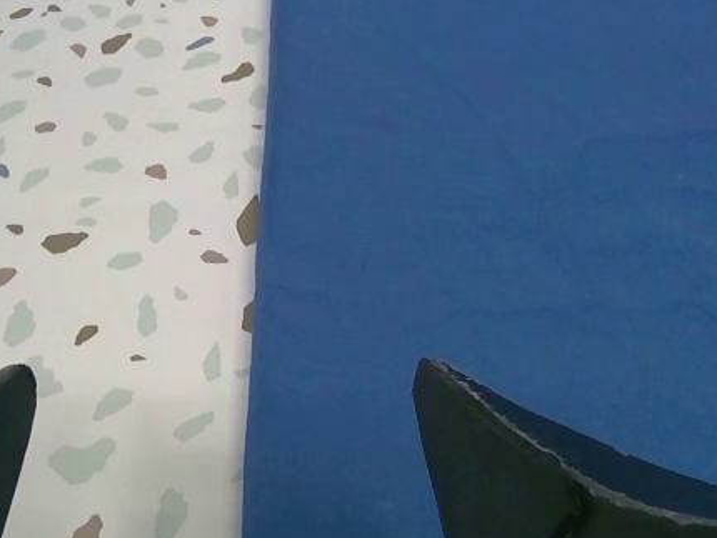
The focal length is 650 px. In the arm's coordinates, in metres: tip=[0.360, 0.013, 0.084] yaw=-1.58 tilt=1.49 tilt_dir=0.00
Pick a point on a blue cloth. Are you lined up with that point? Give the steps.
Blue cloth: at (524, 172)
Going straight down, the gripper lands at: (253, 480)
Error right in the image ≈ 0.114 m
Error up in the image ≈ 0.125 m
Image right, in the arm's axes = (cos(yaw), sin(yaw)) = (cos(-1.58), sin(-1.58)) = (-0.009, -1.000)
Image up, in the arm's axes = (-sin(yaw), cos(yaw)) = (1.000, -0.009)
Move = error right × image right + error up × image up = 0.114 × (-0.009, -1.000) + 0.125 × (1.000, -0.009) = (0.124, -0.115) m
Target = tip + move = (0.360, 0.013) + (0.124, -0.115) = (0.484, -0.102) m
Distance to move = √(0.124² + (-0.115)²) = 0.169 m
Lined up (within 0.02 m)? 0.169 ≥ 0.02, so no
